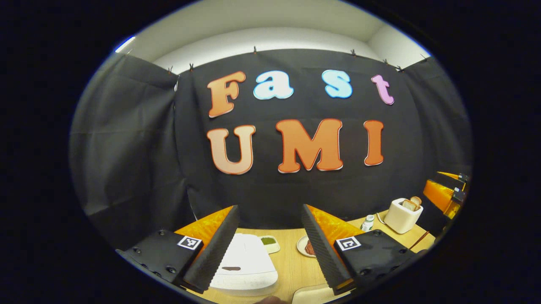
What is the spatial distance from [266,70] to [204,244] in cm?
91.1

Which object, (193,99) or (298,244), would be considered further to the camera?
(193,99)

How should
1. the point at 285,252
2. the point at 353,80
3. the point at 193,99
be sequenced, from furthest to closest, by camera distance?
the point at 193,99 > the point at 353,80 > the point at 285,252

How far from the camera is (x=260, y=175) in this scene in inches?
27.33

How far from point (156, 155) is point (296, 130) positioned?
0.848m

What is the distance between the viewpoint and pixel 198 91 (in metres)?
0.762

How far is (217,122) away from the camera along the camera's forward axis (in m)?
0.738

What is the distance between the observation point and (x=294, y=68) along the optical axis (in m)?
0.654

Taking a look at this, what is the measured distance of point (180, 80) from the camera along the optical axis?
0.782 metres

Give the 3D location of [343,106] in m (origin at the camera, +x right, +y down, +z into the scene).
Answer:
(0.402, -0.300, 0.628)

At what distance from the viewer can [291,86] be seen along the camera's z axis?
26.14 inches

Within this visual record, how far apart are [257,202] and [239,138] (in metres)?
0.412

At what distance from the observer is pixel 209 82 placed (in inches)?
29.49

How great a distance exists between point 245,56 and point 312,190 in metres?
1.069

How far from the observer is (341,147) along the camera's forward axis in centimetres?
63.9

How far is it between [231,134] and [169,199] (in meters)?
0.657

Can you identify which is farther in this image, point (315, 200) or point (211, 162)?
point (211, 162)

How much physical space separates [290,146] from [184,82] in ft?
3.359

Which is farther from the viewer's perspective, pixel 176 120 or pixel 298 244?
pixel 176 120

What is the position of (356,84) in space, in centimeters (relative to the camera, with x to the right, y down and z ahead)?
(54.3, -49.8, 61.4)

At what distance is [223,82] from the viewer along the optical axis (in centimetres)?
73.1

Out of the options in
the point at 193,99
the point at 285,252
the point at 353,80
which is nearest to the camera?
the point at 285,252

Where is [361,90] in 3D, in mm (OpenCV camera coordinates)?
(564, -455, 612)
